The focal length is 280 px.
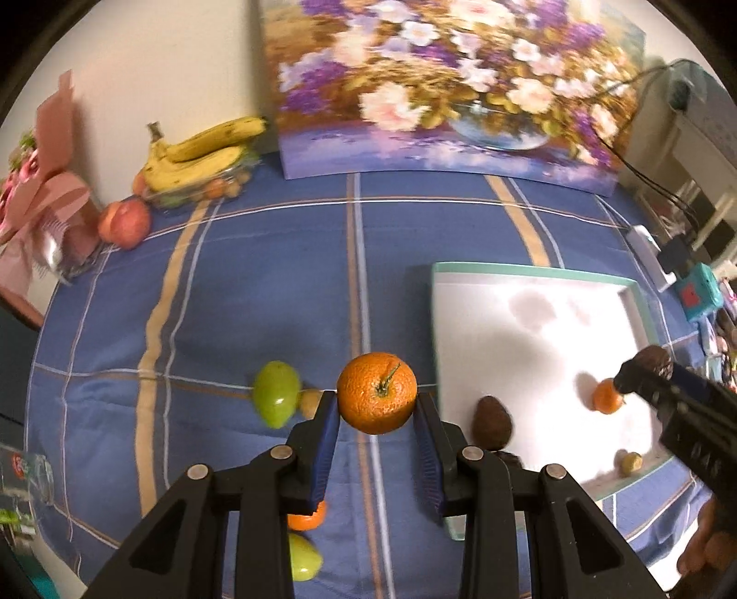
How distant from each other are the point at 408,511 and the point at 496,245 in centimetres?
27.4

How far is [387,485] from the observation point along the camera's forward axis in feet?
0.625

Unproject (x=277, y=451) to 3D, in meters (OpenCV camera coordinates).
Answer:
(-0.028, 0.038, 0.074)

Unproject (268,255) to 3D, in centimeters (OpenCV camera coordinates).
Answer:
(-11.1, -7.3, 28.3)

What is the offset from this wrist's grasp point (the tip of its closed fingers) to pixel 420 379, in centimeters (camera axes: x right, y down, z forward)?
(4.0, 1.2, 9.7)

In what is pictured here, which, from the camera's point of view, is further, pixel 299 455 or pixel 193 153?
pixel 193 153

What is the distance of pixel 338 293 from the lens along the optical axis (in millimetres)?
262

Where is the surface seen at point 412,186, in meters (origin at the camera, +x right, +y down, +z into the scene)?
(0.052, -0.178, 0.332)

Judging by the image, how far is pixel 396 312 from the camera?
0.832ft

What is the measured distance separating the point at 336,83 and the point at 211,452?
0.413m

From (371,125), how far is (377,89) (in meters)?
0.052

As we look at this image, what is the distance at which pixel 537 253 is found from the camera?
0.913 ft

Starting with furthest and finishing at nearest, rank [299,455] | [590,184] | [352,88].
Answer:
1. [590,184]
2. [352,88]
3. [299,455]

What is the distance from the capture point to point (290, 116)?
0.898ft

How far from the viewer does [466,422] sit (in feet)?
0.685

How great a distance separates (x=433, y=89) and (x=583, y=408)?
0.396m

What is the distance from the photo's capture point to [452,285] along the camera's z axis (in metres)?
0.262

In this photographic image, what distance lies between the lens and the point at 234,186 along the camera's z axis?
0.322 m

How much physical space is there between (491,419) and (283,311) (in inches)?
7.89

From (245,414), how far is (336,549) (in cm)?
13.4

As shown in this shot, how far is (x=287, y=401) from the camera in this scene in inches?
7.72

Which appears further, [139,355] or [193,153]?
[193,153]

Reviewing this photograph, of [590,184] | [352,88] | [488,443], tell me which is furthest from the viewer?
[590,184]

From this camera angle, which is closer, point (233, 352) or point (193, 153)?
point (233, 352)

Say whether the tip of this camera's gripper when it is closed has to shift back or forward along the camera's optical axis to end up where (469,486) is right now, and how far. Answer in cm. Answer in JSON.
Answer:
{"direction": "back", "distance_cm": 6.6}

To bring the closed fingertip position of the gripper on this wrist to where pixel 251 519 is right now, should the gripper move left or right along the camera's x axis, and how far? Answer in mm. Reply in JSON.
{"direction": "left", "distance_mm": 27}

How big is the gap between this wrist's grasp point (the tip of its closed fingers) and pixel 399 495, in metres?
0.114
